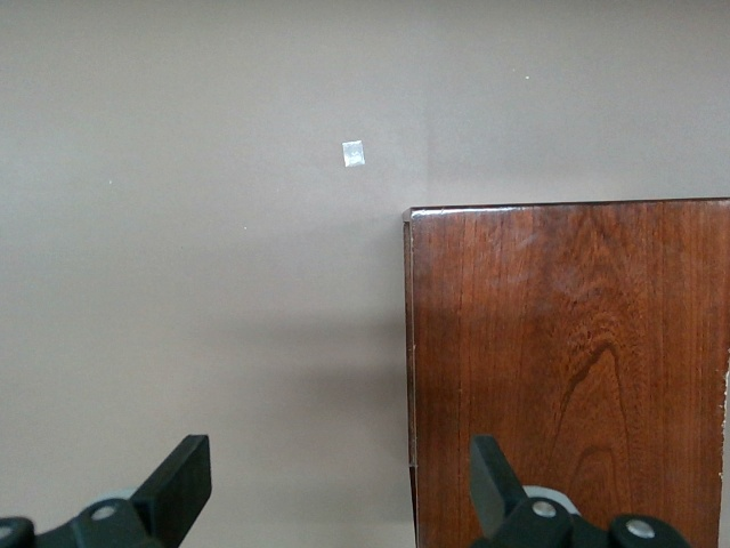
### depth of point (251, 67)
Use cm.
~53.7cm.

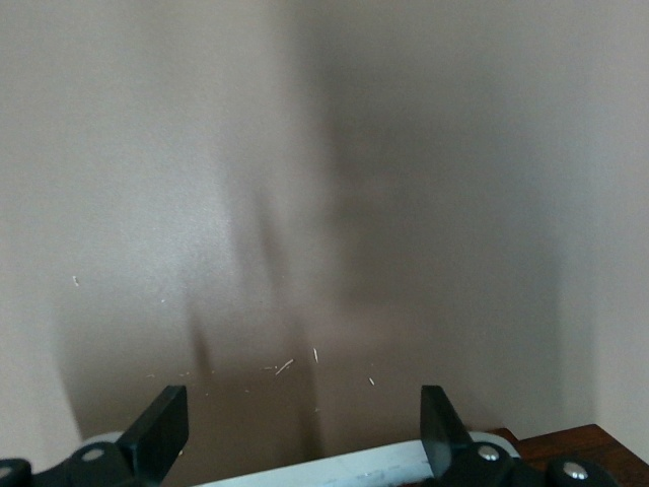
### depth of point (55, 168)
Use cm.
~24.4cm.

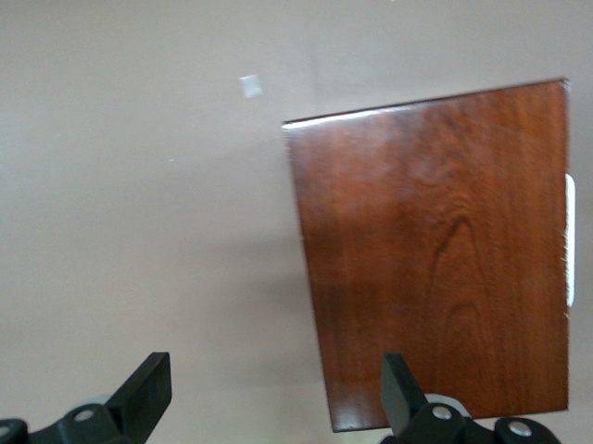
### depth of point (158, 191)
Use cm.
~56.6cm.

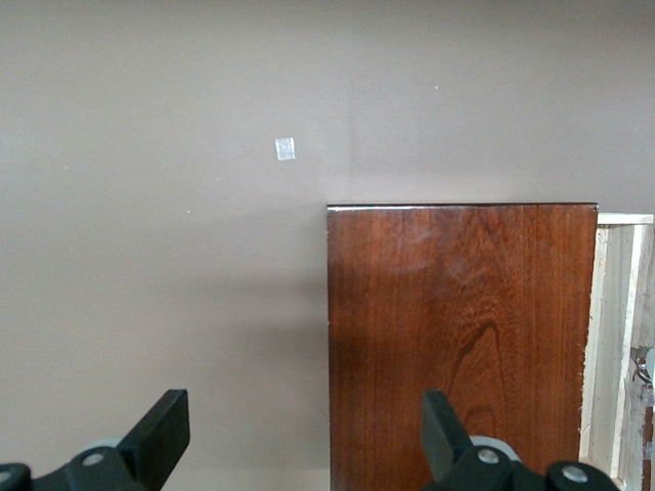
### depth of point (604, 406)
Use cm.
~46.7cm.

